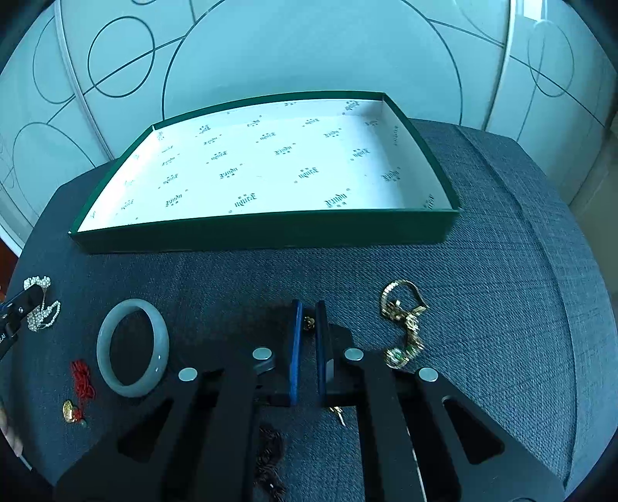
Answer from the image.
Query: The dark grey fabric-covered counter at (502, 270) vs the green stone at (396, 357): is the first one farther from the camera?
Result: Yes
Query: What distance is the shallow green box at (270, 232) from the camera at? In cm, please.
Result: It's about 14.1 cm away.
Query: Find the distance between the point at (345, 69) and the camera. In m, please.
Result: 0.254 m, roughly.
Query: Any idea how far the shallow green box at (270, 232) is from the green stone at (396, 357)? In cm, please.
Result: Looks like 10.1 cm.
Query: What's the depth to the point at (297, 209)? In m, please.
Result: Roughly 0.175 m.
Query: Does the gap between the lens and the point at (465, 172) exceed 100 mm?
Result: Yes
